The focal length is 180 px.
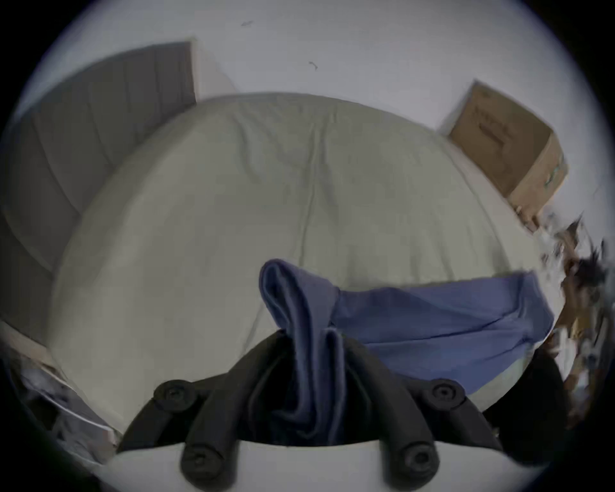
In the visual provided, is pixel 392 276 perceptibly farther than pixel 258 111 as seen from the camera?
No

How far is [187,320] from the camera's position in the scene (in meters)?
0.17

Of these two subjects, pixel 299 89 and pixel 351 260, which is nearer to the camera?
pixel 351 260

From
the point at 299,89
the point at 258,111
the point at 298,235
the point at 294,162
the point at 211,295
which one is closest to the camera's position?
the point at 211,295

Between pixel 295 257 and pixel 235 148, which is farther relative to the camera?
pixel 235 148

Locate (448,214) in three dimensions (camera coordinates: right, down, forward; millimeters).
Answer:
(254, -58, 263)

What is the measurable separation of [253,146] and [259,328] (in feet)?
1.24

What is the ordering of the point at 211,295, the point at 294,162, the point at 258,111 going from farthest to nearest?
the point at 258,111 > the point at 294,162 > the point at 211,295

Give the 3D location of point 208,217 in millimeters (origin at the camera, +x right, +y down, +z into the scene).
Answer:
(-151, -45, 247)

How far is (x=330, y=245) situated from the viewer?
0.731 feet

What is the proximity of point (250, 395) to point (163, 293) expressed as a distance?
0.21m

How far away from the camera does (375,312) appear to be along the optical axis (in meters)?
0.18

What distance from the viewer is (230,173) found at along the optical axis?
1.007 ft

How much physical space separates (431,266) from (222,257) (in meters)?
0.27

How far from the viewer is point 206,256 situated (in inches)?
8.29

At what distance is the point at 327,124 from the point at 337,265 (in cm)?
44.9

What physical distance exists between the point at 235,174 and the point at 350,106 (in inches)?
24.85

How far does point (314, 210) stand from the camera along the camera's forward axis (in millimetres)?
254

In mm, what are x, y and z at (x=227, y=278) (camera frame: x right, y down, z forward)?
(-93, 37, 196)

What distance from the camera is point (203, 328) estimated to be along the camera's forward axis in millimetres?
164

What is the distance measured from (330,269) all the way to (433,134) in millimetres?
755

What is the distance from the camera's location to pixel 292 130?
0.41m

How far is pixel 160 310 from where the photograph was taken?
0.553 ft
